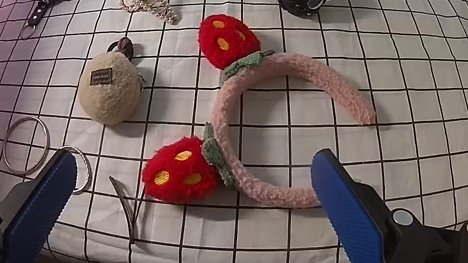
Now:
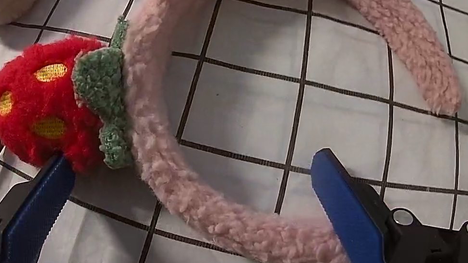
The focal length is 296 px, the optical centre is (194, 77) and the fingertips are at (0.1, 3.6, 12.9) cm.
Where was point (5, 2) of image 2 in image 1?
[122, 112]
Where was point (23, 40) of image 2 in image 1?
[135, 131]
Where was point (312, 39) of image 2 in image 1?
[291, 104]
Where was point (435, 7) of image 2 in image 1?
[361, 62]
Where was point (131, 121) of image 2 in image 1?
[229, 165]
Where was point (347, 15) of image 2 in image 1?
[307, 85]
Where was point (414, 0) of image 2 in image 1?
[346, 63]
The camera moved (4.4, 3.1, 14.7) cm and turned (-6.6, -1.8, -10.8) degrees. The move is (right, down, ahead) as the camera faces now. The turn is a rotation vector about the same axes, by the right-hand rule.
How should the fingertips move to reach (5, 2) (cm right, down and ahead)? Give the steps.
Same point in image 1: (122, 112)
Lens distortion: too large to triangulate
Depth: about 13.9 cm
Right of the camera: about -10.7 cm
Down from the camera: about -4.3 cm
Offset = (right, down, depth) - fingertips = (-10.7, -4.3, 13.9) - (0.1, 3.6, 12.9) = (-10.8, -7.9, 1.0) cm
Between the fingers? no
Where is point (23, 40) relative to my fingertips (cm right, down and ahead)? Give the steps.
Same point in image 1: (135, 131)
Lens distortion: too large to triangulate
Depth: about 15.3 cm
Right of the camera: about -10.1 cm
Down from the camera: about -2.2 cm
Offset = (right, down, depth) - fingertips = (-10.1, -2.2, 15.3) - (0.1, 3.6, 12.9) = (-10.2, -5.8, 2.4) cm
Between the fingers? no
